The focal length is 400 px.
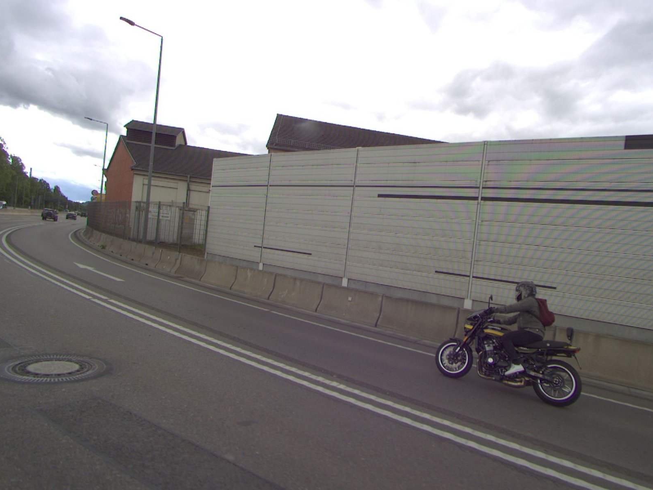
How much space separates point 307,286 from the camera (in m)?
12.0

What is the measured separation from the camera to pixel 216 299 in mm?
11472

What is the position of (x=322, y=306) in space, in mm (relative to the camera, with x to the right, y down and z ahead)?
(-98, 1679, 11456)

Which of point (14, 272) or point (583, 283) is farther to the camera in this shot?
point (14, 272)

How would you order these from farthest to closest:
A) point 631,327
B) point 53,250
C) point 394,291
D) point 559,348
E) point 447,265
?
point 53,250 → point 394,291 → point 447,265 → point 631,327 → point 559,348

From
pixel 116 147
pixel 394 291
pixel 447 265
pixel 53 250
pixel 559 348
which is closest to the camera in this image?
pixel 559 348

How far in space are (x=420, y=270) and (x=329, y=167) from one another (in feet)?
15.3

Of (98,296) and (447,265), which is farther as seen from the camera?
(447,265)

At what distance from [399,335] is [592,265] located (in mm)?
4632

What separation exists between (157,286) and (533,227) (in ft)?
35.1

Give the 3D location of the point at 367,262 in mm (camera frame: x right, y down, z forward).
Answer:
(1284, 536, 12341)

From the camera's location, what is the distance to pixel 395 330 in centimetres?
989

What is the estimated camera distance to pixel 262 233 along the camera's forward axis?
1548cm

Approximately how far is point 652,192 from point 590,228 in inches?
52.3

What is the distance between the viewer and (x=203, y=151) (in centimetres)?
3736

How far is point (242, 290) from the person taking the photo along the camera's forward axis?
540 inches

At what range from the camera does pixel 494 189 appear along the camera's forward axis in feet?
33.2

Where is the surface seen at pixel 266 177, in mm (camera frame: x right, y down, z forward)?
(-2256, -2449, 15466)

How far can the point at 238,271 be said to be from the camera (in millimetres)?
14187

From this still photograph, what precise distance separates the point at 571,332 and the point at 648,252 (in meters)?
4.54

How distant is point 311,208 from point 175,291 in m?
5.05

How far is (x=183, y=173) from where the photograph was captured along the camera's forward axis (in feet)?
101

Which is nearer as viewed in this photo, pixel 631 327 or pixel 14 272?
pixel 631 327
